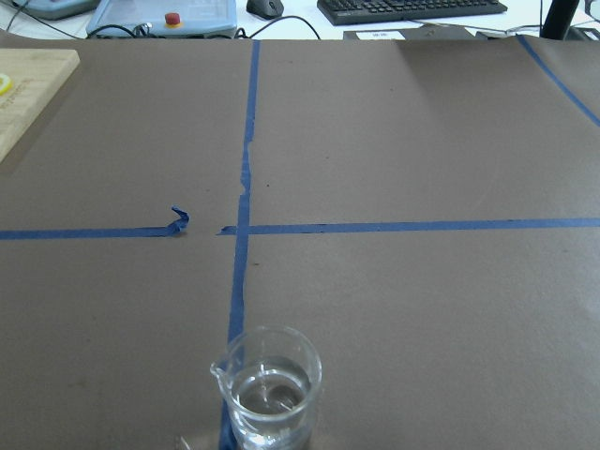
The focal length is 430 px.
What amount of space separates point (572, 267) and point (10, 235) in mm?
448

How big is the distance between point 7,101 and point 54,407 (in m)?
0.36

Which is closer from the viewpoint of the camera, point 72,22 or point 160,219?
point 160,219

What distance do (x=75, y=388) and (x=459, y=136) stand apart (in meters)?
0.42

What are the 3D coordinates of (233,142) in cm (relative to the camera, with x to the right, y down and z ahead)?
(-7.0, -8.5, 45.3)

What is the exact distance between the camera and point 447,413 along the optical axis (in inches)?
10.06

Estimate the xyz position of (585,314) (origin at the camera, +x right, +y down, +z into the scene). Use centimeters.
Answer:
(20.3, 6.5, 30.9)

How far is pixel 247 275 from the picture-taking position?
0.33 metres

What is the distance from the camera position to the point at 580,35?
807 millimetres

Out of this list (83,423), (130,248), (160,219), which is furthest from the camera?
(160,219)

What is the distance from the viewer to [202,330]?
0.956 feet

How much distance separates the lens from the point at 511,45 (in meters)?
0.65

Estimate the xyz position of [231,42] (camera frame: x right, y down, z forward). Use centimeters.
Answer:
(-10.2, -26.4, 63.2)

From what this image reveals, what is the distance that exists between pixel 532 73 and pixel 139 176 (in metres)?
0.52

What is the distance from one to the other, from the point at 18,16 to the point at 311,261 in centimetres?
102.9

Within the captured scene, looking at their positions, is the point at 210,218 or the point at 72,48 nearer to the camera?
the point at 210,218

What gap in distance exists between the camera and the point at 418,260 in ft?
1.12

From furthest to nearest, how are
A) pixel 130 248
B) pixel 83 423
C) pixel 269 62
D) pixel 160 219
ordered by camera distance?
pixel 269 62 > pixel 160 219 > pixel 130 248 > pixel 83 423

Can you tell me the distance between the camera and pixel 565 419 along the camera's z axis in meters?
0.25

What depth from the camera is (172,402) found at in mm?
256

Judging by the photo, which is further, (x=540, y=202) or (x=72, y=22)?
(x=72, y=22)

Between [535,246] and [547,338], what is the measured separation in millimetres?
91

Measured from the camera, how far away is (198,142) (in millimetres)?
451
